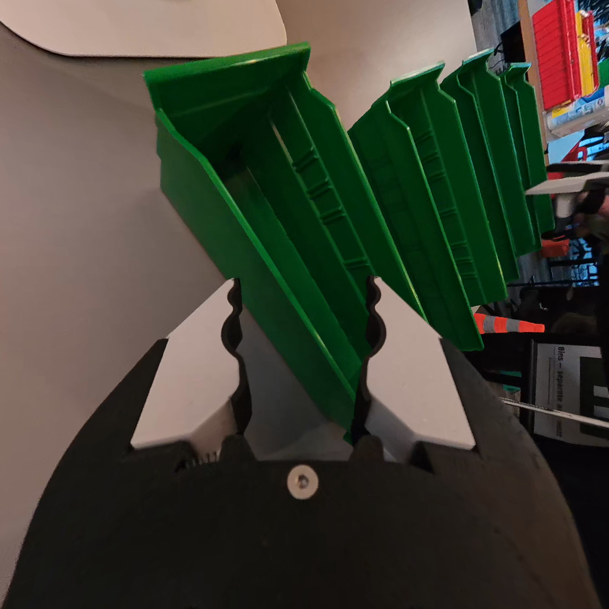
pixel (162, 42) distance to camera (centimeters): 19.5
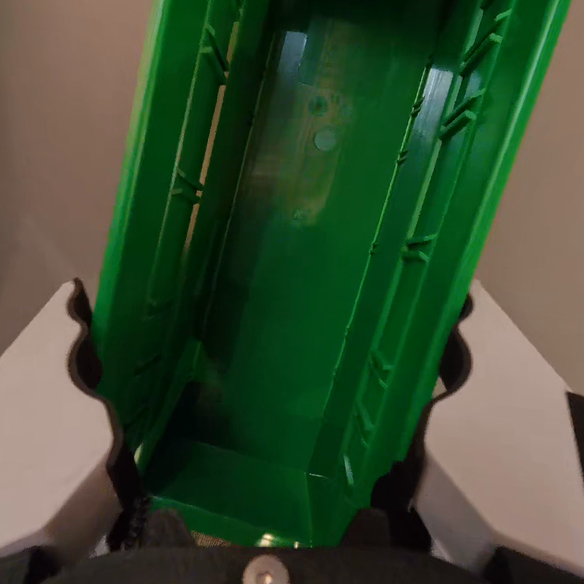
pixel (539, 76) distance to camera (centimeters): 10.8
